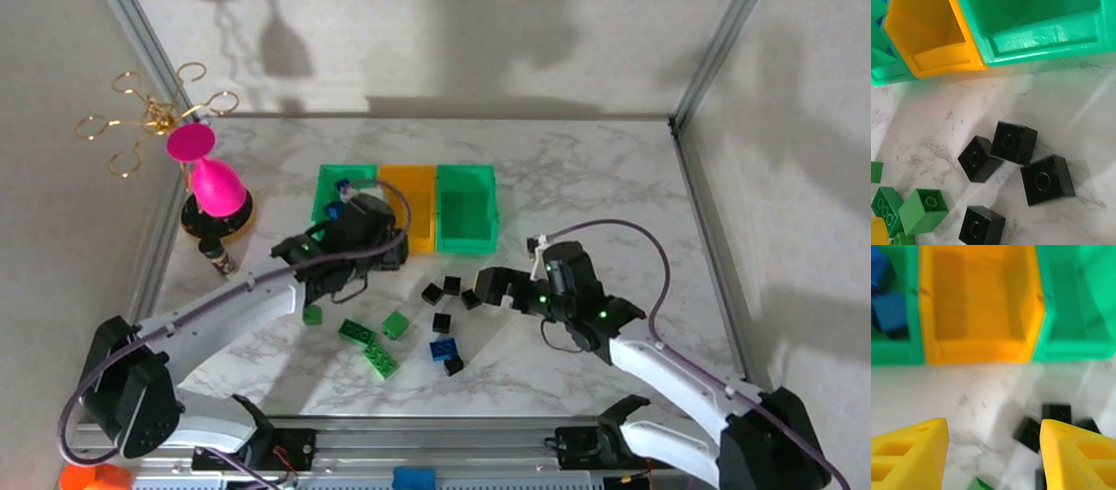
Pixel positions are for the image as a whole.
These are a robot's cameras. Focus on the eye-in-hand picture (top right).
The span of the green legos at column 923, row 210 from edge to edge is 2.0 in.
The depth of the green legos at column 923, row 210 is 9.8 in.
